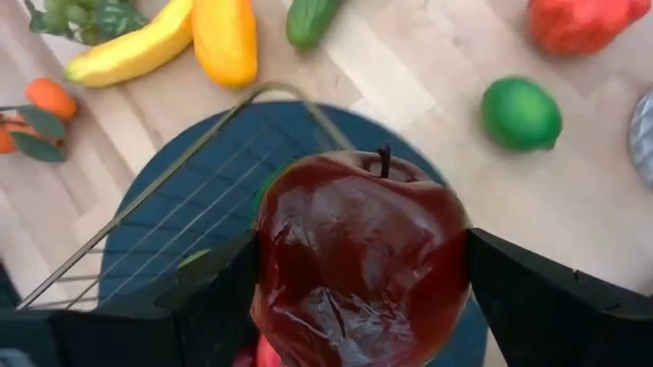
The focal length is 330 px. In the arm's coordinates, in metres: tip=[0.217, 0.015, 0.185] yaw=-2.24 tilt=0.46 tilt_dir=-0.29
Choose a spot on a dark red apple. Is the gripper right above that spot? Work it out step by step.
Dark red apple: at (362, 256)
Spot straight below the gripper: (359, 241)
Gap right in the image ≈ 0.002 m
Gap up in the image ≈ -0.002 m
Image right, in the arm's axes = (cos(yaw), sin(yaw)) = (cos(-2.24), sin(-2.24)) = (-0.620, -0.784)
Image up, in the arm's axes = (-sin(yaw), cos(yaw)) = (0.784, -0.620)
Move = gap right * image right + gap up * image up = 0.002 * (-0.620, -0.784) + (-0.002) * (0.784, -0.620) = (-0.003, 0.000) m
Target = tip + move = (0.217, 0.015) + (-0.003, 0.000) = (0.214, 0.015) m
Length of the move = sqrt((-0.003)^2 + 0.000^2) = 0.003 m
Lined up (within 0.02 m)? 0.003 < 0.02, so yes
